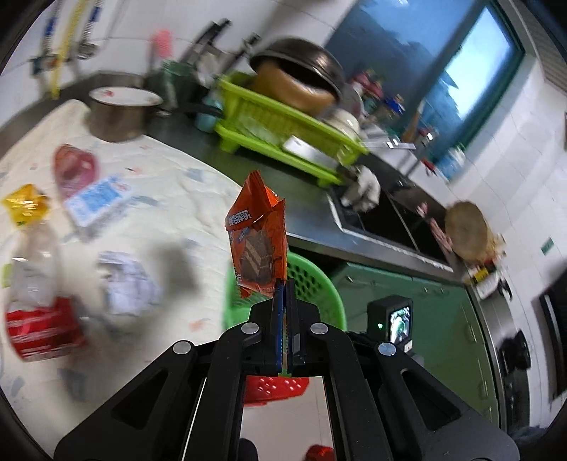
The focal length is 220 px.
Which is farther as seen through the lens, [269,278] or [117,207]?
[117,207]

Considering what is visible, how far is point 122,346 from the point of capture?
0.541 feet

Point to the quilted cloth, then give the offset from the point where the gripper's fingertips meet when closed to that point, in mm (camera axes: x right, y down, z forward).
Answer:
[170,184], offset (-210, -115, 222)

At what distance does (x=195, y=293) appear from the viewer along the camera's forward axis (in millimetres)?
259

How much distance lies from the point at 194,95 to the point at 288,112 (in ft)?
1.12

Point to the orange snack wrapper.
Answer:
(258,244)

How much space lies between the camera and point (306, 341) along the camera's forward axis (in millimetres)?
77

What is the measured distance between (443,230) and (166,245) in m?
1.43

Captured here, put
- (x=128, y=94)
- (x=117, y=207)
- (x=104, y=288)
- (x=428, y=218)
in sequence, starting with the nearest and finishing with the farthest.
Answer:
(x=104, y=288), (x=117, y=207), (x=128, y=94), (x=428, y=218)

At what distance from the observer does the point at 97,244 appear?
0.715ft

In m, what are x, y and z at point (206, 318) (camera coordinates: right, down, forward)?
(-0.098, 0.111, 0.244)

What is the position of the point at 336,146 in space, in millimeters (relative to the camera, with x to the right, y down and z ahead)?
(132, -216, 534)

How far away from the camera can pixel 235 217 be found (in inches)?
6.33

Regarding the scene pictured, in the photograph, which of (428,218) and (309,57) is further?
(428,218)

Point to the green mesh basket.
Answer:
[312,283]

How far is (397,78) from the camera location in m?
0.71

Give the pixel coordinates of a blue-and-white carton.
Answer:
[95,198]

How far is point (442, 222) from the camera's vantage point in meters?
1.15

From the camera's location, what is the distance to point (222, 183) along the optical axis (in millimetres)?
423

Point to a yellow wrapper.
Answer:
[25,207]

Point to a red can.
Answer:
(42,329)

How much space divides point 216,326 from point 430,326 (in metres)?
1.38

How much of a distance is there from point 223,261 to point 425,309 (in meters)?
1.22
